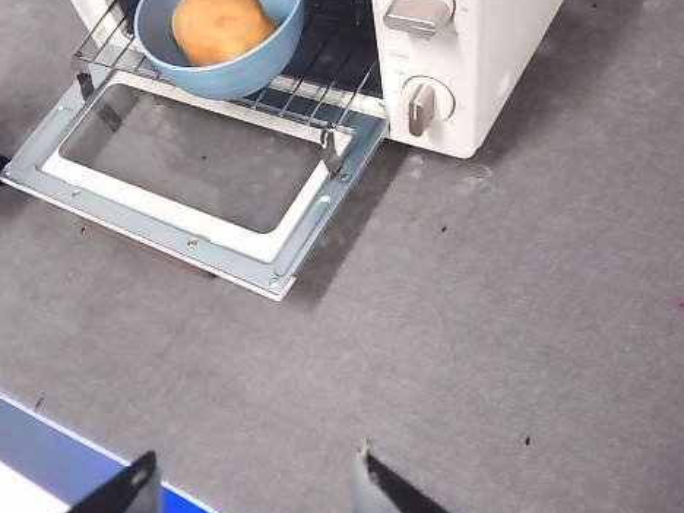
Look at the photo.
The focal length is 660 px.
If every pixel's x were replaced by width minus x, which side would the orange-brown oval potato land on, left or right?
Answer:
right
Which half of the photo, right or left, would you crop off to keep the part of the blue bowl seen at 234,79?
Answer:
right
